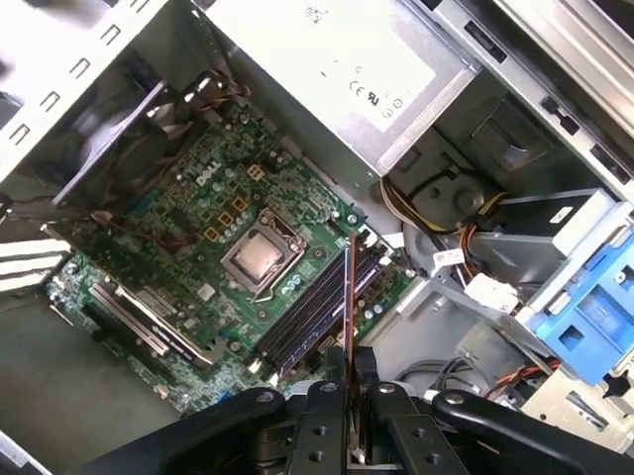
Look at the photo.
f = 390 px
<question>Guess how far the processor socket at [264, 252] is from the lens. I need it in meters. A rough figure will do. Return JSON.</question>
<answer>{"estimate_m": 0.35}</answer>
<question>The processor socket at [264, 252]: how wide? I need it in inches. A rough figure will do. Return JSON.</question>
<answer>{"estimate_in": 3}</answer>
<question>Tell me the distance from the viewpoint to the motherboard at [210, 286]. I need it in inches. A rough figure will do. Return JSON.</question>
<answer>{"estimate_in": 14}</answer>
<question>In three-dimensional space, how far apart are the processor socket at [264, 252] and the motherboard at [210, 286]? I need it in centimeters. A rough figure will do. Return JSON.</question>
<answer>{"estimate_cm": 6}</answer>
